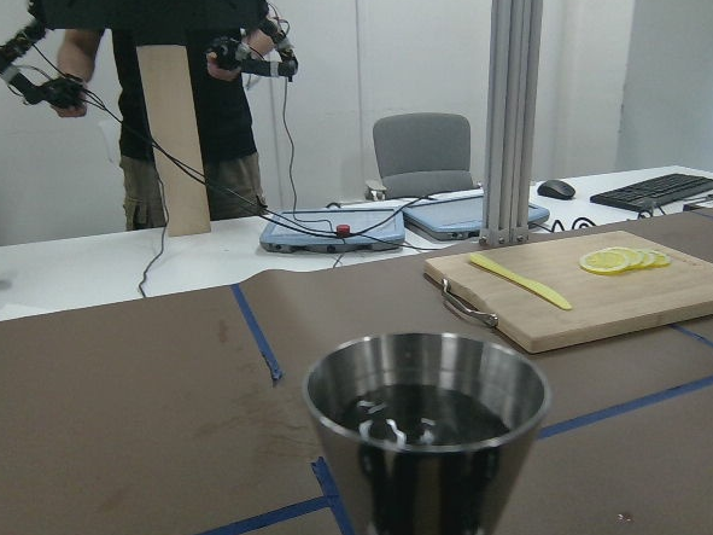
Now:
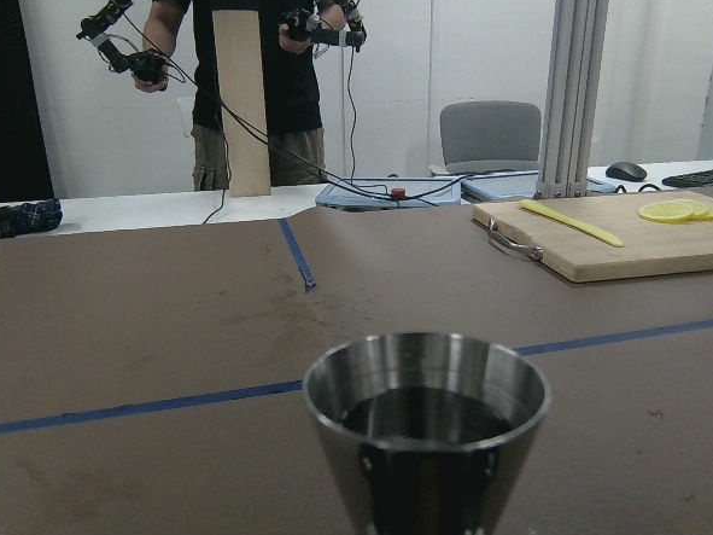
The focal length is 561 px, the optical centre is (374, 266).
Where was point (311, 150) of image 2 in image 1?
[248, 177]
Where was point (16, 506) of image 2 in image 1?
out of view
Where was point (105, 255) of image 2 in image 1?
[52, 348]
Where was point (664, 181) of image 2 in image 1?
[591, 200]
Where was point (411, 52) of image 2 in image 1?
[340, 65]
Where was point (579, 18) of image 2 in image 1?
[515, 76]
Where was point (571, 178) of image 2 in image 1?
[513, 222]
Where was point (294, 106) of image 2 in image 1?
[228, 134]
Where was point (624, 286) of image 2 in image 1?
[577, 355]
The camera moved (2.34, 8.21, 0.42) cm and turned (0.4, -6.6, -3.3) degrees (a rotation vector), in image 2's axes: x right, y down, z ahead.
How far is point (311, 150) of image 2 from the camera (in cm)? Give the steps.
In image 1: (248, 177)
Lens distortion: small
Without the rotation = (248, 177) rotated by (-0.4, 6.6, 3.3) degrees = (320, 177)
Shift in y = 177 - 150 = 27 px
Pixels from centre = 177 - 266 = -89 px
Depth = (focal length * move down - pixels from centre * move ahead) / shift = (561 * 8.21 - (-89) * 0.42) / 27 = (4605.81 - (-37.38)) / 27 = 4643.19 / 27 = 172.0 cm
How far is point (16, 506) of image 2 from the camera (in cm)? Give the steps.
In image 1: out of view, so can't triangulate
Estimated depth ≈ 25.8 cm
